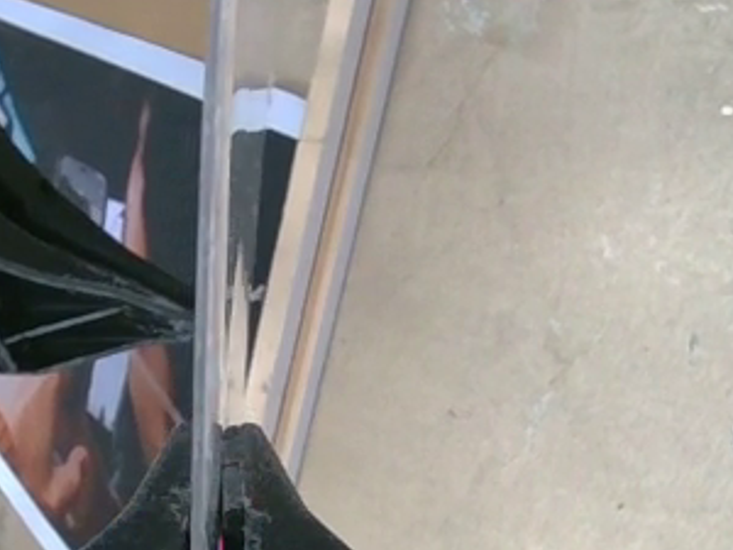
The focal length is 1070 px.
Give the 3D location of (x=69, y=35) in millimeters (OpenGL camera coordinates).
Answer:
(-169, 136, -593)

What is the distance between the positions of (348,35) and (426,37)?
30mm

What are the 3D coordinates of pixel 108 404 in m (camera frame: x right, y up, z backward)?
(-0.136, -0.068, -0.544)

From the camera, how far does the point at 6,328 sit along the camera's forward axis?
0.383 meters

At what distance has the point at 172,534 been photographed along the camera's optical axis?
97mm

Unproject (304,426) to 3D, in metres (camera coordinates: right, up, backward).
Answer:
(-0.026, -0.060, -0.418)

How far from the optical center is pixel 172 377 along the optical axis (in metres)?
0.496

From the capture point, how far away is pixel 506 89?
34.7 cm

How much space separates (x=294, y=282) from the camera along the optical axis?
40.0 cm

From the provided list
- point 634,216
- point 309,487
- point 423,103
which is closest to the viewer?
point 634,216

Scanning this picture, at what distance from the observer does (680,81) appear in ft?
0.984

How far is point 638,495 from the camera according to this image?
0.305 metres

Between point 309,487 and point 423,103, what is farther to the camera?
point 309,487

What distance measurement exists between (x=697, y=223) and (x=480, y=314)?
81 millimetres

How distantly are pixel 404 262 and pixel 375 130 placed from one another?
51 millimetres

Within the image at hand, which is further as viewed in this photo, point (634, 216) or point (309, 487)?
point (309, 487)

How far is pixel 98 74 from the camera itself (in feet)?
1.843

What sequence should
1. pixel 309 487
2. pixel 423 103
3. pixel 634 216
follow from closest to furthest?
1. pixel 634 216
2. pixel 423 103
3. pixel 309 487

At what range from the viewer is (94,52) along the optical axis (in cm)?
56.6

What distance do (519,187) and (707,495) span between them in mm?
109

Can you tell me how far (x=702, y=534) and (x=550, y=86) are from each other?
0.136 metres

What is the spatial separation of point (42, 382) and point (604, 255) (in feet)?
1.302

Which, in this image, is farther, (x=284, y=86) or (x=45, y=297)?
(x=284, y=86)
